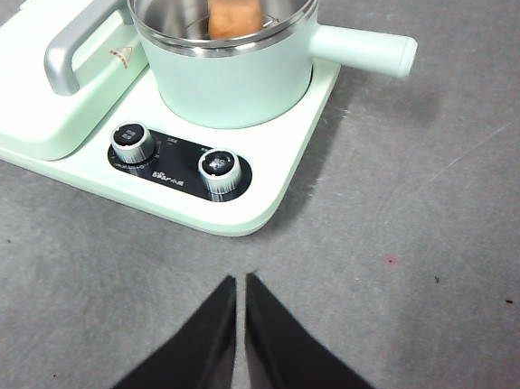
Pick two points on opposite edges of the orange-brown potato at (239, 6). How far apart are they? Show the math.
Actual size: about 4.3 cm
Opposite edges: (209, 9), (261, 4)
Size in pixels = sqrt((261 - 209)^2 + (9 - 4)^2) = 52 px
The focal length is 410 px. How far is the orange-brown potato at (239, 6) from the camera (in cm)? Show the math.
Depth = focal length * actual size / size in pixels = 410 * 4.3 / 52 = 33.9 cm
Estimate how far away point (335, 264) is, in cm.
34.6
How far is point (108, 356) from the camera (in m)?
0.322
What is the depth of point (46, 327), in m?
0.340
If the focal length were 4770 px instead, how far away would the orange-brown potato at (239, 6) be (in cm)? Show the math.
Depth = focal length * actual size / size in pixels = 4770 * 4.3 / 52 = 394.4 cm
